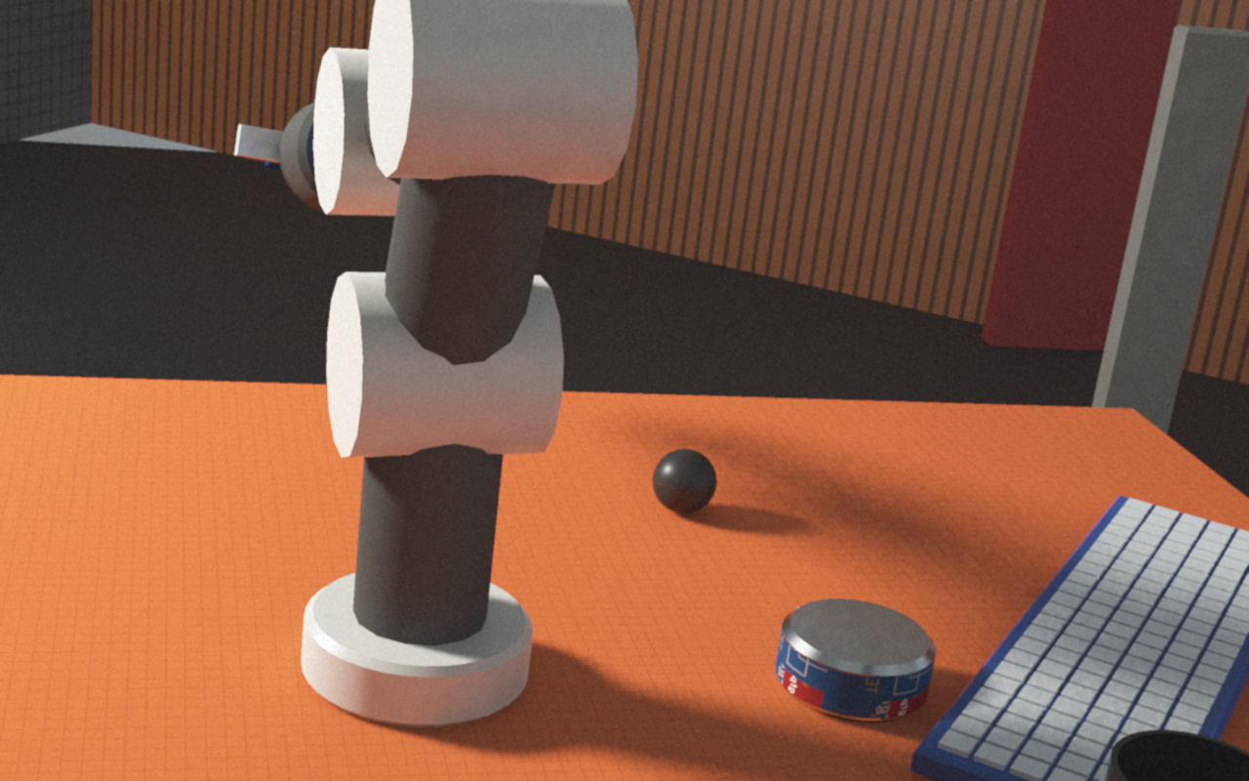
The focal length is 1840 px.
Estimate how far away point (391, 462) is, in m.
0.904
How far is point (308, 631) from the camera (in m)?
0.942
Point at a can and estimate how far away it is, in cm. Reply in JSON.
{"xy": [855, 660], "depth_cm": 97.3}
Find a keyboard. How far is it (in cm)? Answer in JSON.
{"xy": [1107, 654], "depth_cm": 105.5}
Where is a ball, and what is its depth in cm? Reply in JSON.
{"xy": [684, 480], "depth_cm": 119.1}
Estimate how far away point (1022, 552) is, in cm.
122.2
